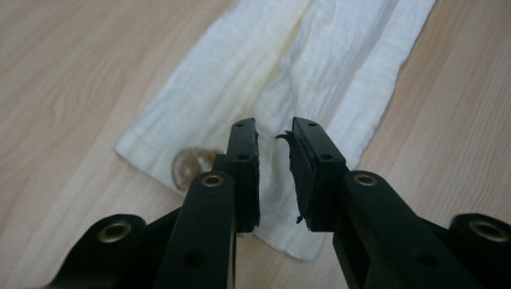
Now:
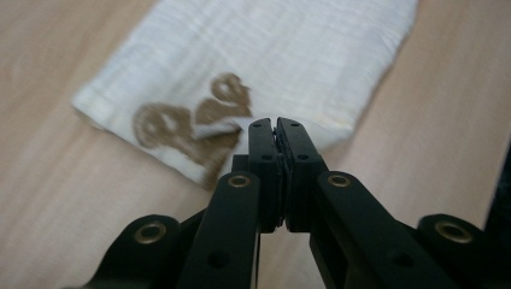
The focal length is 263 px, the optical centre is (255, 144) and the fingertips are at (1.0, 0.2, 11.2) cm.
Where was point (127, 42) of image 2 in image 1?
[165, 86]
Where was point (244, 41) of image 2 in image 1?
[275, 84]
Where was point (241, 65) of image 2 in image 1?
[272, 108]
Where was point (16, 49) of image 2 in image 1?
[60, 88]
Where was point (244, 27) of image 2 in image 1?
[275, 68]
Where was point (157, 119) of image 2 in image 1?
[193, 163]
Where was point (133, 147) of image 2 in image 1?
[169, 190]
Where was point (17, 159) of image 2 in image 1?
[60, 196]
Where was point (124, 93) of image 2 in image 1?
[164, 138]
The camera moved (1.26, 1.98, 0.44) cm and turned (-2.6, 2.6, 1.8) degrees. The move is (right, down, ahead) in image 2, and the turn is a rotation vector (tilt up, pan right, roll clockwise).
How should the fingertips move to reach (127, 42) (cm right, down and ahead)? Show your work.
Same point in image 1: (165, 86)
Lens distortion: small
With the camera's turn undone = (165, 86) rotated by (2.6, -2.6, -1.8) degrees = (148, 75)
Disparity in y = 75 − 42 = 33 px
Pixels from centre = 75 − 144 = -69 px
Depth = (focal length × move down − pixels from centre × move ahead) ÷ disparity = (263 × 1.98 − (-69) × 0.44) ÷ 33 = (520.74 − (-30.36)) ÷ 33 = 551.1 ÷ 33 = 16.7 cm
Right of the camera ≈ -8.3 cm
Down from the camera ≈ -6.6 cm
Offset = (right, down, depth) − fingertips = (-8.3, -6.6, 16.7) − (1.0, 0.2, 11.2) = (-9.3, -6.8, 5.5) cm
Between the fingers? no
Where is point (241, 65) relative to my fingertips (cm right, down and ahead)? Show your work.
Same point in image 1: (272, 108)
Lens distortion: small
With the camera's turn undone = (272, 108) rotated by (2.6, -2.6, -1.8) degrees = (259, 96)
Disparity in y = 96 − 65 = 31 px
Pixels from centre = 96 − 144 = -48 px
Depth = (focal length × move down − pixels from centre × move ahead) ÷ disparity = (263 × 1.98 − (-48) × 0.44) ÷ 31 = (520.74 − (-21.12)) ÷ 31 = 541.86 ÷ 31 = 17.5 cm
Right of the camera = (x − centre x) × depth ÷ focal length = (241 − 255) × 17.5 ÷ 263 = -0.9 cm
Down from the camera = (y − centre y) × depth ÷ focal length = (65 − 144) × 17.5 ÷ 263 = -5.3 cm
Offset = (right, down, depth) − fingertips = (-0.9, -5.3, 17.5) − (1.0, 0.2, 11.2) = (-1.9, -5.5, 6.3) cm
Between the fingers? no
